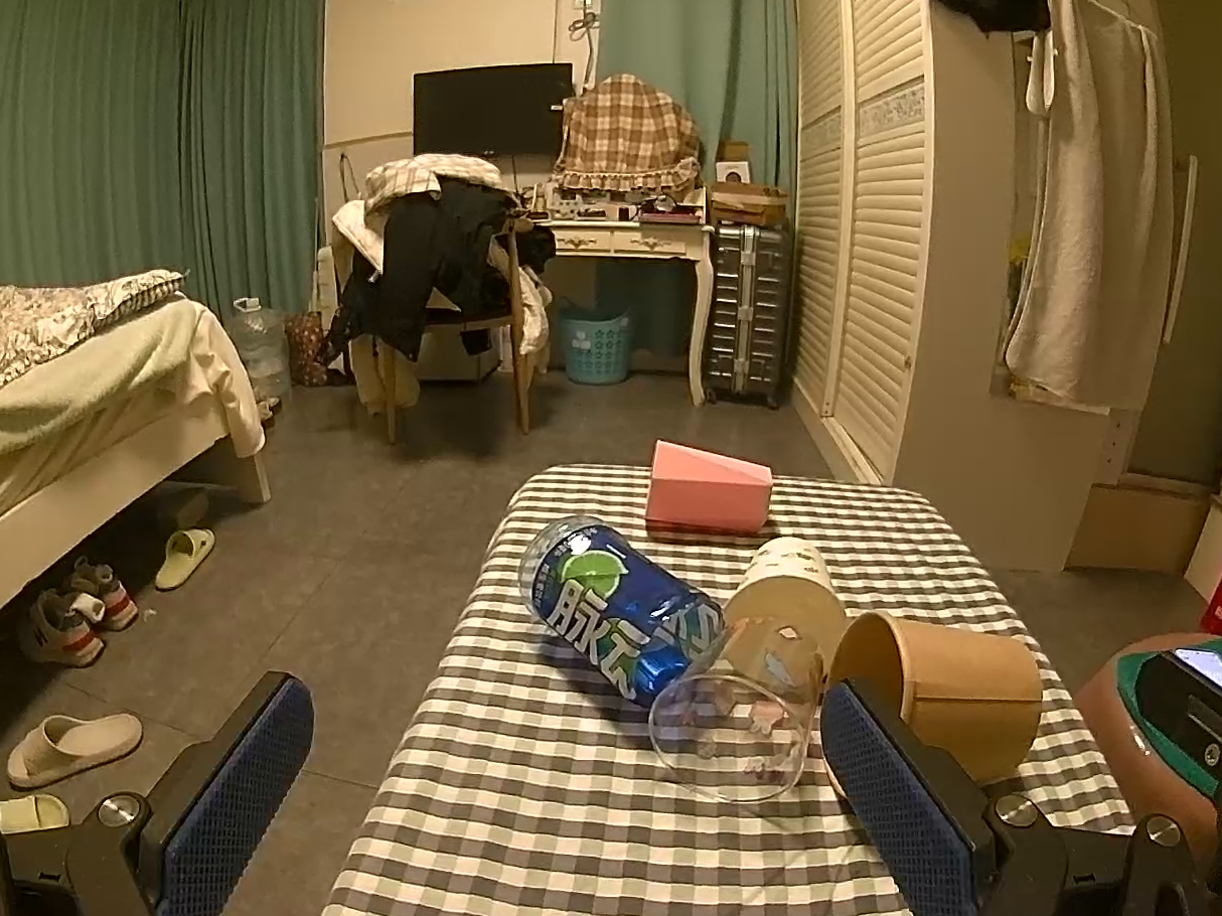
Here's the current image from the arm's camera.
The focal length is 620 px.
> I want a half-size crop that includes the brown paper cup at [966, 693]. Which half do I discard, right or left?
Left
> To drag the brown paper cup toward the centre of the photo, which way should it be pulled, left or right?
Left
